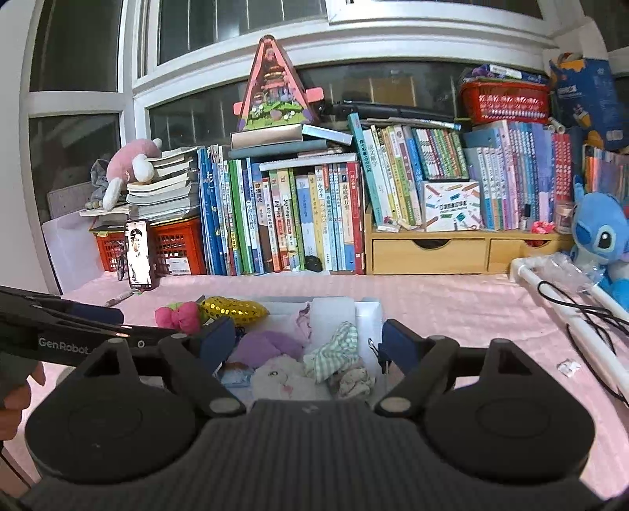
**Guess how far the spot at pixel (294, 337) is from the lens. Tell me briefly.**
35.2 cm from the camera.

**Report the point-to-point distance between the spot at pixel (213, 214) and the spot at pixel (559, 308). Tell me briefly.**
Somewhere around 69.3 cm.

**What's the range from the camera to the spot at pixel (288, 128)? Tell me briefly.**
Roughly 58.7 cm.

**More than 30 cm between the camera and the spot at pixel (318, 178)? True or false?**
True.

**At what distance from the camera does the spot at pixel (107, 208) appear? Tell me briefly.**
Somewhere near 59.0 cm.

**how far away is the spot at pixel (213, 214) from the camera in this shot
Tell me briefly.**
It's 62.9 cm away.

